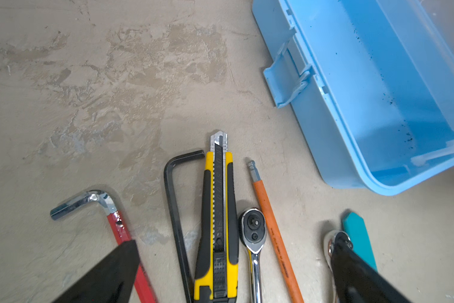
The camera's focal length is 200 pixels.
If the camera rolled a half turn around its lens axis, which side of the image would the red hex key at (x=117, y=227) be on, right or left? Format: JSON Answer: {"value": "right"}
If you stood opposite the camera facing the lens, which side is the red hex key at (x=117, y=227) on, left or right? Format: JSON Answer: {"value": "right"}
